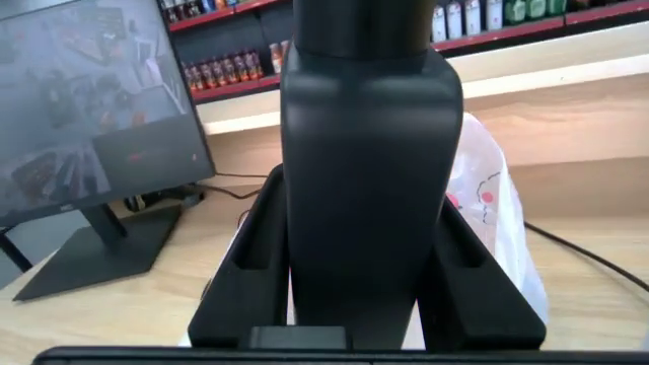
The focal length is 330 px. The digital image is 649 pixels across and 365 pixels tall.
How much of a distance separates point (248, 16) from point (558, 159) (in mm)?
1700

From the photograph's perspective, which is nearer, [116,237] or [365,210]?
[365,210]

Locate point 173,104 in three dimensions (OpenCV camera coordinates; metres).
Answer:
(-0.213, -0.109, 0.472)

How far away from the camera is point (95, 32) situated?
17.29 inches

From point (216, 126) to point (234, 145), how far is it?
0.111m

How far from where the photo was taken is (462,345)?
6.7 cm

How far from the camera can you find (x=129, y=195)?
1.687ft

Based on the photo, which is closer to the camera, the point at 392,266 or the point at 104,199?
the point at 392,266

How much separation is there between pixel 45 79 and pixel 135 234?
0.903ft

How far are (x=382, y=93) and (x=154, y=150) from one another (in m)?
0.505

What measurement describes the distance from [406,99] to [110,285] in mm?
590

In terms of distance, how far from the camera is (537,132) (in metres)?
0.471

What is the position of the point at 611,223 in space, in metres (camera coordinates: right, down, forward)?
(0.336, 0.049, 0.388)

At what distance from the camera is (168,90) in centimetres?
46.7

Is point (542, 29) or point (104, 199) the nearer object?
point (104, 199)

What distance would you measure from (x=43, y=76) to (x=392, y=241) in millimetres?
574

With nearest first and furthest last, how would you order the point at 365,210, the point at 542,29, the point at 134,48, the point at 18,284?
the point at 365,210
the point at 134,48
the point at 18,284
the point at 542,29

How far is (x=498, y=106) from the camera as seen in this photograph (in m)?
0.464

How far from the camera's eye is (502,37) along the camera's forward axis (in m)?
1.530

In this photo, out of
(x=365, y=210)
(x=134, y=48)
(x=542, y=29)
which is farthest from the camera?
(x=542, y=29)

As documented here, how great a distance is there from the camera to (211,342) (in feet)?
0.212

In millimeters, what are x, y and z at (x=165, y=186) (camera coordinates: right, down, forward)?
(-241, 6, 508)

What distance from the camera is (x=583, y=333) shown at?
29.0 centimetres
